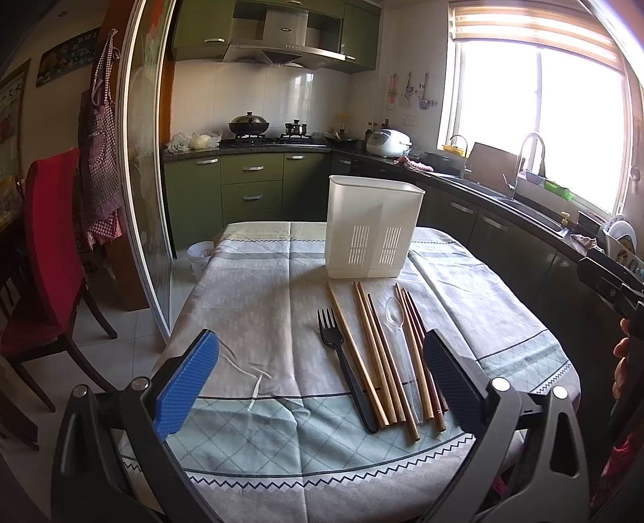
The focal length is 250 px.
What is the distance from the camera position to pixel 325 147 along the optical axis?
1.80 metres

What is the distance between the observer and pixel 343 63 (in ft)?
5.46

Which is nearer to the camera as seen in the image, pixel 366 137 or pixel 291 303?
pixel 291 303

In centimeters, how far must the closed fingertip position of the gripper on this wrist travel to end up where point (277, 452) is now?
13.8

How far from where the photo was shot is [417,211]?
0.36m

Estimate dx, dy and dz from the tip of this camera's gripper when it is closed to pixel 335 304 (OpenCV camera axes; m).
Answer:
(0.022, 0.022, 0.216)

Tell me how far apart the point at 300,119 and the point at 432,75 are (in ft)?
4.20

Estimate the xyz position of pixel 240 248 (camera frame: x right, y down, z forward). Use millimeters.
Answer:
(-155, -30, 469)

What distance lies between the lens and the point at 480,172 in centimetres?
124.6

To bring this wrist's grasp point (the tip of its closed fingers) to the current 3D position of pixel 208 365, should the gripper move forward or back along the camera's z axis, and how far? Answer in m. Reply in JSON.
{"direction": "back", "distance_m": 0.033}

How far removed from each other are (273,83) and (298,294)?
223.1cm

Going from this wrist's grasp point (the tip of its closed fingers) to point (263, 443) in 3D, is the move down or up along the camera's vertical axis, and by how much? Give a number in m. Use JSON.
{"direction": "down", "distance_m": 0.123}

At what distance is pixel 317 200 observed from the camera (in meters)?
2.01

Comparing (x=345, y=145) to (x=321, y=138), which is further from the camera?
(x=321, y=138)

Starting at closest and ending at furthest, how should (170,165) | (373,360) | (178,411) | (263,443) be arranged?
(178,411), (263,443), (373,360), (170,165)

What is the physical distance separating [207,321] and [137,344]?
110.6 centimetres

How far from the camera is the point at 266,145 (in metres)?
1.62

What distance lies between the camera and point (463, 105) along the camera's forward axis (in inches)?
52.77

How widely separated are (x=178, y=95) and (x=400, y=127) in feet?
6.26

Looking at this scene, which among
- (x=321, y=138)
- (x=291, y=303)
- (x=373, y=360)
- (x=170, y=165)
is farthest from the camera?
(x=321, y=138)

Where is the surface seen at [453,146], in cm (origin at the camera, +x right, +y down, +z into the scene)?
(95.4, -84.3, 144.5)

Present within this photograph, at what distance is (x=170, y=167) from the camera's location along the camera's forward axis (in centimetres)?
133.0

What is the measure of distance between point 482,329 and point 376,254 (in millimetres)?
212

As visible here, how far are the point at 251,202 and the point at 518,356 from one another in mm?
1801

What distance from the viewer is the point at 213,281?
0.37 meters

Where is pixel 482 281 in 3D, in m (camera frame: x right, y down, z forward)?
(0.339, 0.037, 0.437)

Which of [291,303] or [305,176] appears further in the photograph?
[305,176]
